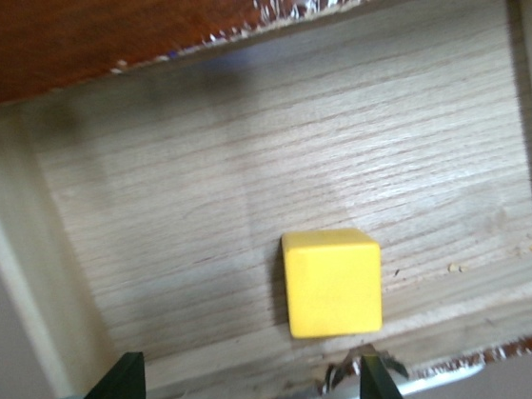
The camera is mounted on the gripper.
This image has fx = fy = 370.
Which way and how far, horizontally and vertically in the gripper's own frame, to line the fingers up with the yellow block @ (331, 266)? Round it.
Right: 0.04 meters, then up: 0.04 meters.
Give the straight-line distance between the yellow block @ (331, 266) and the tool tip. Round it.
Approximately 0.06 meters.
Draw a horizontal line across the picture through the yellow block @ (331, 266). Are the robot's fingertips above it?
No.
